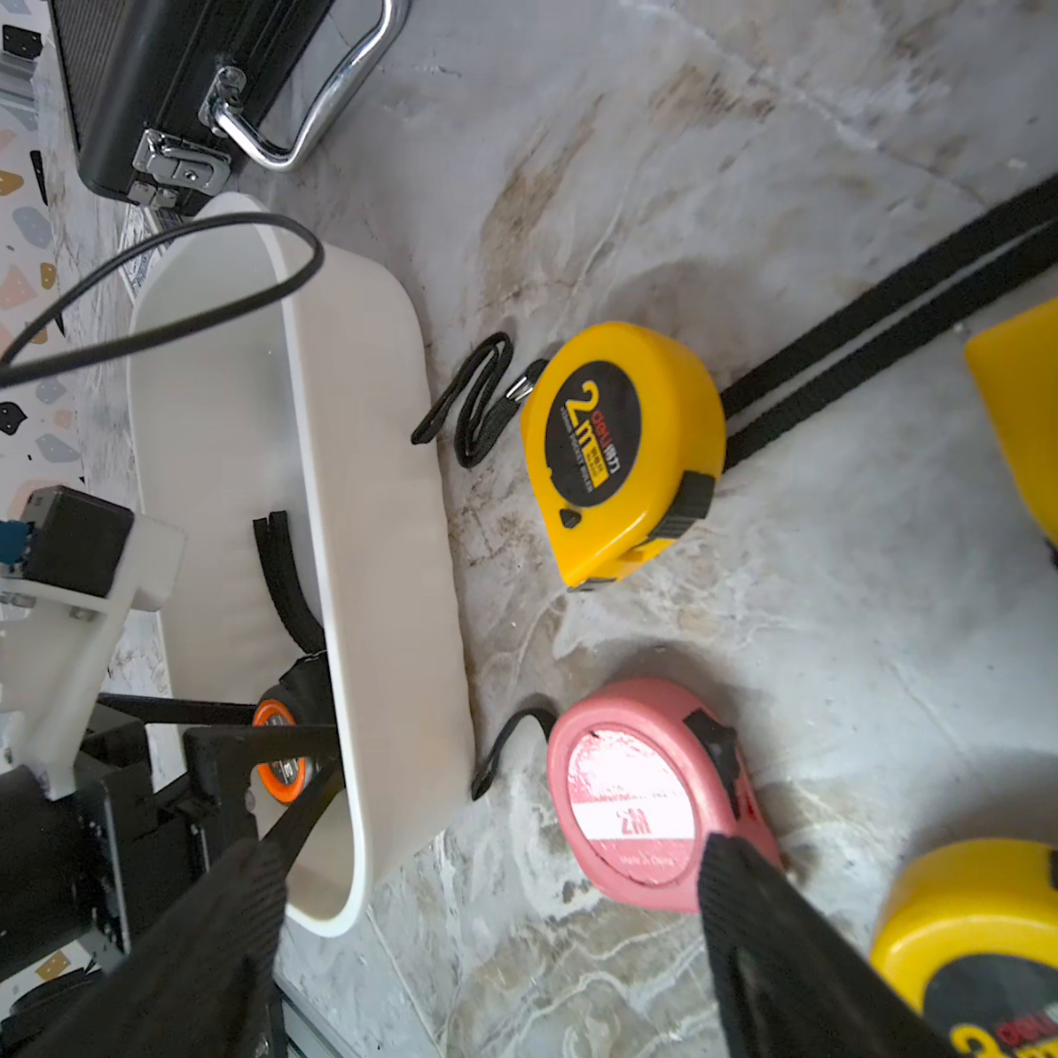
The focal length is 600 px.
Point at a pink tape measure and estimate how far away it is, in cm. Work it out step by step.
Location: (644, 759)
Edge pixels: (585, 872), (705, 707)
Size in pixels = √((705 - 585)² + (872 - 707)²) = 204 px
Actual size ≈ 6.1 cm
Depth = focal length · actual size / size in pixels = 600 · 6.1 / 204 = 17.9 cm
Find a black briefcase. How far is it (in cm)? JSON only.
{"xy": [177, 72], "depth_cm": 25.6}
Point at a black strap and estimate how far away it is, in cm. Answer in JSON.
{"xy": [484, 778], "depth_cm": 23.4}
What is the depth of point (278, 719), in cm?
27.7
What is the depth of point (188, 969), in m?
0.068
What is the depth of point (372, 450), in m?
0.205
